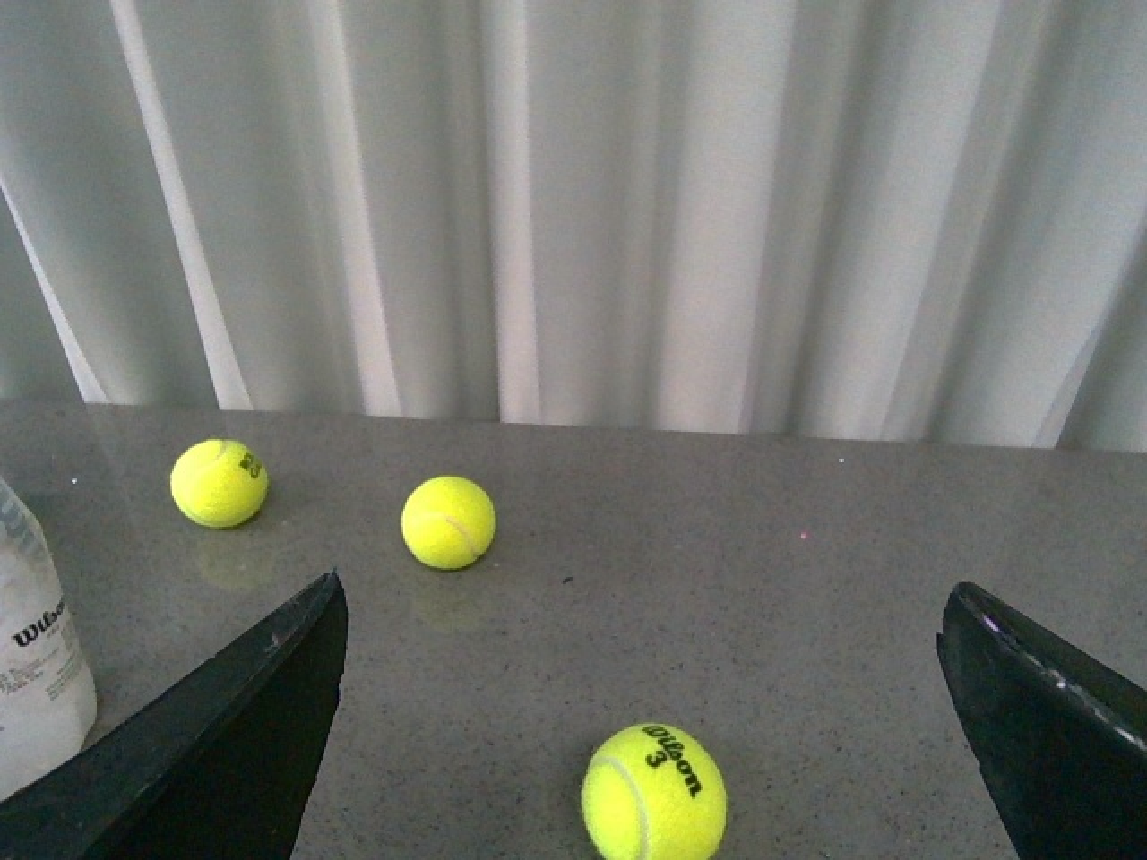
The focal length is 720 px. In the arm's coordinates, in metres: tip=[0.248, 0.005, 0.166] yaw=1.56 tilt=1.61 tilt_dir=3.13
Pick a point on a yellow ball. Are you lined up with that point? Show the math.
Yellow ball: at (655, 787)
Spot straight below the gripper: below the picture
Error right in the picture ~ 0.025 m
Error up in the picture ~ 0.131 m
Picture right, in the arm's axes = (cos(yaw), sin(yaw)) = (cos(1.56), sin(1.56)) = (0.011, 1.000)
Picture up, in the arm's axes = (-sin(yaw), cos(yaw)) = (-1.000, 0.011)
Move = error right * picture right + error up * picture up = 0.025 * (0.011, 1.000) + 0.131 * (-1.000, 0.011) = (-0.131, 0.026) m
New position = tip + move = (0.248, 0.005) + (-0.131, 0.026) = (0.117, 0.031) m
Length of the move = sqrt((-0.131)**2 + 0.026**2) = 0.134 m
Lined up (within 0.02 m)? 0.134 >= 0.02, so no
